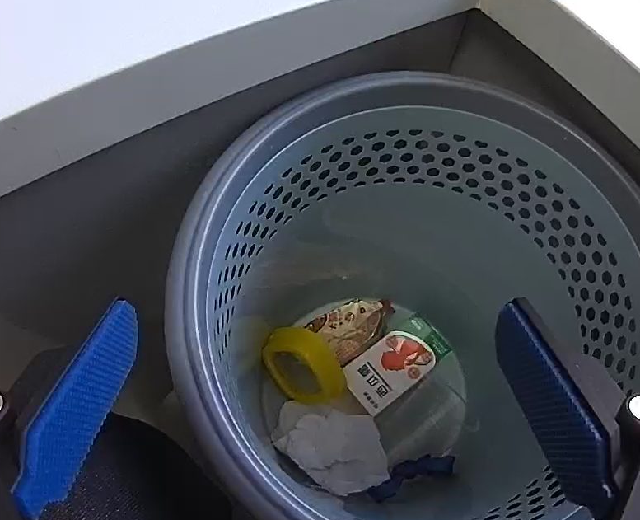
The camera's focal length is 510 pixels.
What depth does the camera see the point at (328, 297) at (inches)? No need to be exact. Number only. 18
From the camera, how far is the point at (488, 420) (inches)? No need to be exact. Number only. 16
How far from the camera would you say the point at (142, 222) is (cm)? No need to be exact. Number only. 25
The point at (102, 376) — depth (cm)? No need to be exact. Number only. 10
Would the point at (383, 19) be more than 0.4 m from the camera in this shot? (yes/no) no
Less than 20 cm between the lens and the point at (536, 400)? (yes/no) yes
